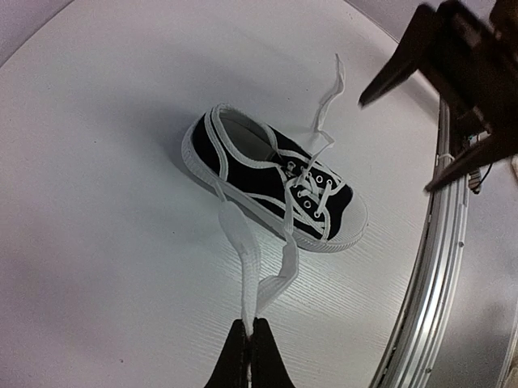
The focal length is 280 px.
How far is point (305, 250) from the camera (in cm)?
33.4
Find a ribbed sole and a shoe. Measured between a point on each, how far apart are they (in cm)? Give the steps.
Ribbed sole: pixel (306, 242), depth ≈ 30.9 cm
Shoe: pixel (232, 151), depth ≈ 25.4 cm
Offset across the image ≈ 12.5 cm
Depth offset = 30.9 - 25.4 = 5.5 cm
Distance = √(offset across the image² + depth offset²) = √(12.5² + 5.5²) = 13.7 cm
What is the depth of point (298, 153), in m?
0.288
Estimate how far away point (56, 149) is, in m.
0.268
